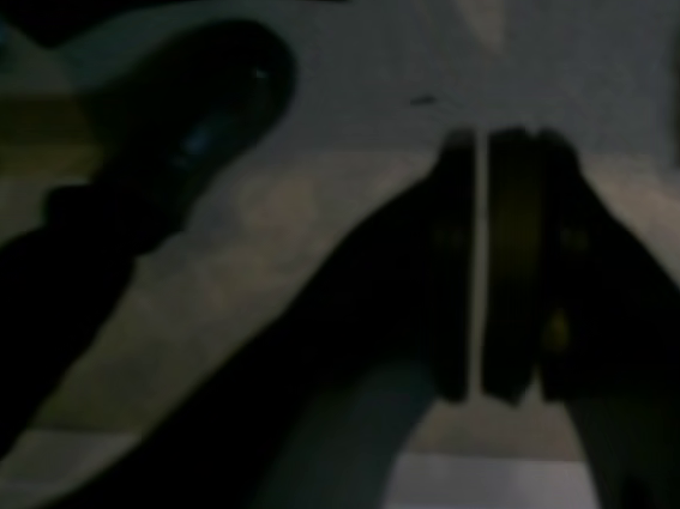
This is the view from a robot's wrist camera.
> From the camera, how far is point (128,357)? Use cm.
114.9 centimetres
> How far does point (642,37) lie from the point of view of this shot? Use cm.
58.2 centimetres
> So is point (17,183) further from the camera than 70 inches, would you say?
no
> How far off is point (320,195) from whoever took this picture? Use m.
0.825 metres
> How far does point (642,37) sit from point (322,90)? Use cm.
34.3 centimetres
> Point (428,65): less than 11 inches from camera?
no
